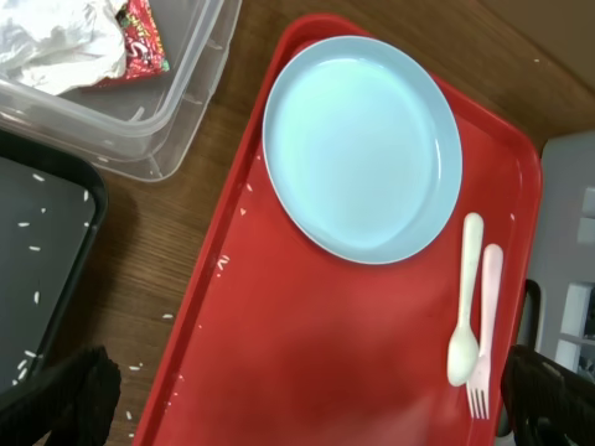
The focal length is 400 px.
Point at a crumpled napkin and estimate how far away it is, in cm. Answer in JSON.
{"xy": [26, 43], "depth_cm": 22.8}
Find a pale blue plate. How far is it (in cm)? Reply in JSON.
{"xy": [362, 148], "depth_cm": 34.1}
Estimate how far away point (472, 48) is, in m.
0.412
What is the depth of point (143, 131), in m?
0.259
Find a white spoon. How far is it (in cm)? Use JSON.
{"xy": [467, 311], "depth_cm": 36.9}
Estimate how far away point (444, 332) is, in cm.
36.2
